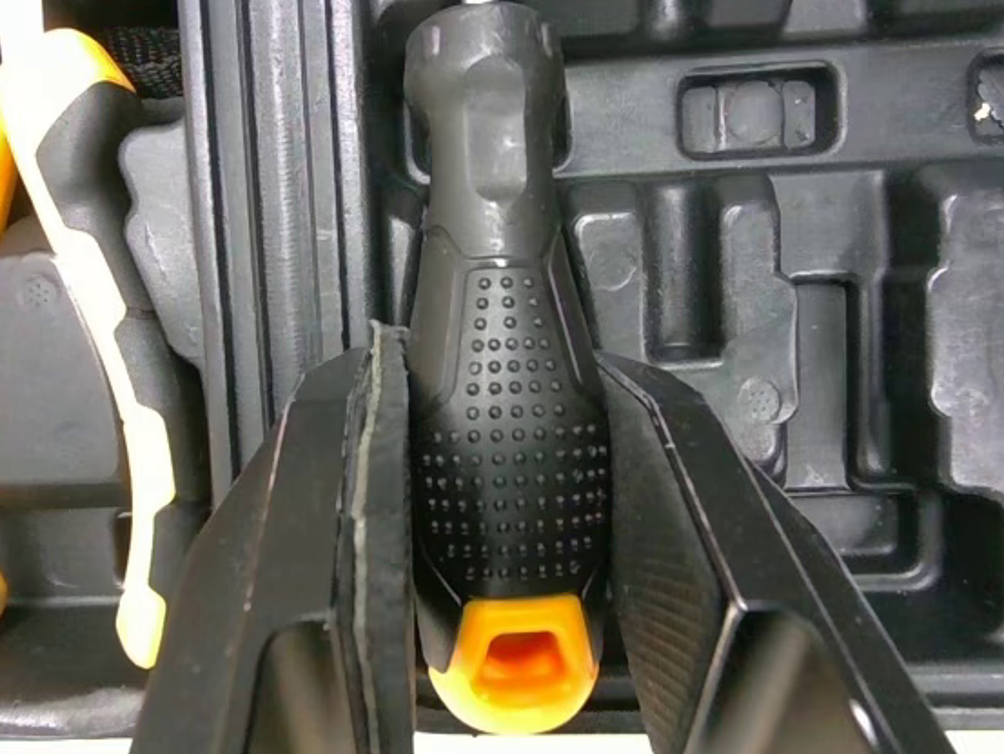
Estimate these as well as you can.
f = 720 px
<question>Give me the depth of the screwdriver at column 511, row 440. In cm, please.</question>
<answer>The depth is 8 cm.</answer>
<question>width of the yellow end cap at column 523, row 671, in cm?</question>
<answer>Roughly 2 cm.</answer>
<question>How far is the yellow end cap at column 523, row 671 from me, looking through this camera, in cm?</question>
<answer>It's roughly 8 cm from the lens.</answer>
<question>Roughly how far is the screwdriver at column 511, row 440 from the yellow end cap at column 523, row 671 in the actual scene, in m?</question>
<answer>~0.03 m</answer>
